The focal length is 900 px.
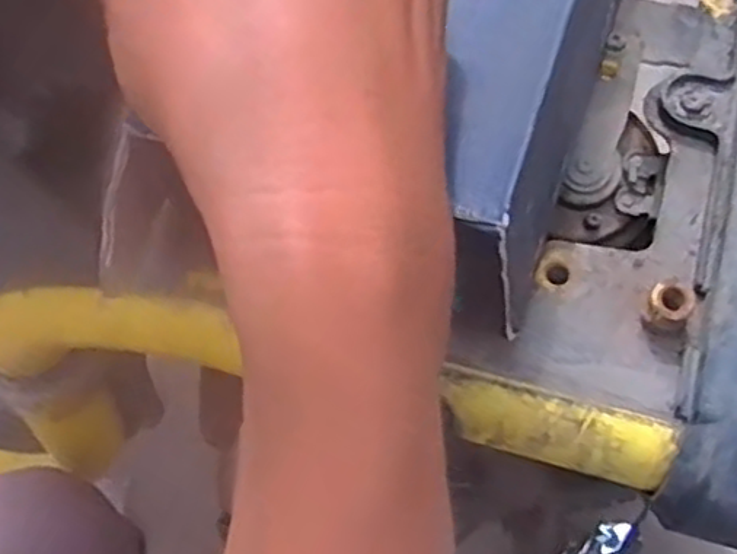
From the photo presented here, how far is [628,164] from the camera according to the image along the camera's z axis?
338 mm

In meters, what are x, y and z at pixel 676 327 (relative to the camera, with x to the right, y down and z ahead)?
(0.100, 0.016, 0.288)

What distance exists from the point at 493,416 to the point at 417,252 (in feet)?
0.40

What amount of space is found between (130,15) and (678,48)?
0.740 ft

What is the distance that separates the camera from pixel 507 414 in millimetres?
291

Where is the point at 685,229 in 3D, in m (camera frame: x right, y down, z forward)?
(0.109, -0.016, 0.306)

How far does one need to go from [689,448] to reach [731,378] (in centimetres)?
2.5

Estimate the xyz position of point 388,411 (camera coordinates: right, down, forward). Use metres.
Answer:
(0.004, 0.028, 0.188)

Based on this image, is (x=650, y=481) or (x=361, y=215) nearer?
(x=361, y=215)

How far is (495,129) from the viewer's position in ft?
0.80

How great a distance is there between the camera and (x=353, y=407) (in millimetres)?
182

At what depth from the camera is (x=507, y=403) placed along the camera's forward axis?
0.29 m

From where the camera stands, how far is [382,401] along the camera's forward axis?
7.32 inches

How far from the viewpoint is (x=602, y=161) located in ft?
1.09

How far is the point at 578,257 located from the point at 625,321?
0.03 metres

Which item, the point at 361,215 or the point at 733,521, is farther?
the point at 733,521

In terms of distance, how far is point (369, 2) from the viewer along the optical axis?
18.2 centimetres

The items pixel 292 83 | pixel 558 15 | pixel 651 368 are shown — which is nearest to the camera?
pixel 292 83

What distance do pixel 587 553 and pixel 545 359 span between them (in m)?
0.52

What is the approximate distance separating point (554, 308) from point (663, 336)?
0.04m

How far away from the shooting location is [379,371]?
7.23 inches

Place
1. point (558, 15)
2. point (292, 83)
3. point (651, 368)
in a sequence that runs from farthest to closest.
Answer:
1. point (651, 368)
2. point (558, 15)
3. point (292, 83)

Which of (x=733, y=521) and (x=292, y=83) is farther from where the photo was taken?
(x=733, y=521)
